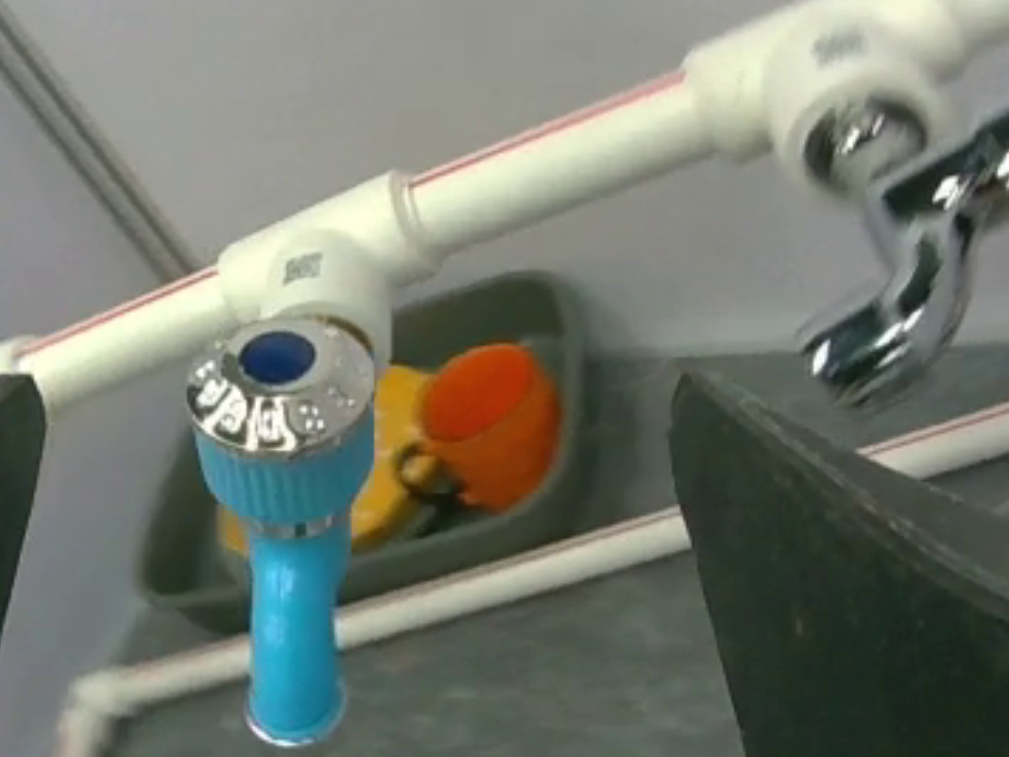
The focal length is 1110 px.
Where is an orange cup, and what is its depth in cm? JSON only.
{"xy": [491, 415], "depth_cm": 71.7}
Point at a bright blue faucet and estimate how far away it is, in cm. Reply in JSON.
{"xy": [282, 392], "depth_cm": 21.5}
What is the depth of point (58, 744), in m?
0.78
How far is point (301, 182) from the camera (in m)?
0.88
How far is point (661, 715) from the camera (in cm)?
58.7
